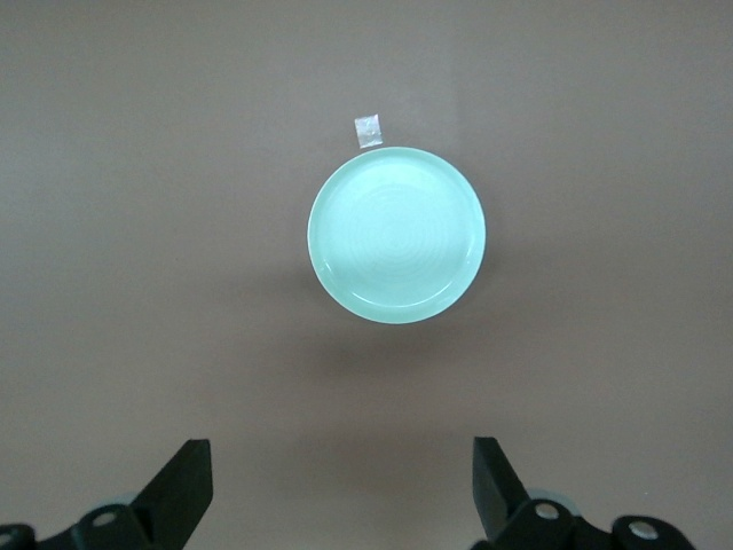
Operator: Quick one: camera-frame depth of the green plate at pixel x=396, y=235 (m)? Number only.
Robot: 0.469
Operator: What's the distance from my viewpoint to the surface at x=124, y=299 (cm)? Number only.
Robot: 49.6
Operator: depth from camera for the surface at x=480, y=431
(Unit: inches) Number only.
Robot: 20.5
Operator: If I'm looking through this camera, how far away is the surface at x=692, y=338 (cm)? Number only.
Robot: 48.9
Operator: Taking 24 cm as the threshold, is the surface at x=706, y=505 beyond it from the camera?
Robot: yep
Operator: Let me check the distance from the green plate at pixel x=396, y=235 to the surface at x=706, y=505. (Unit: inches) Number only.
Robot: 19.9
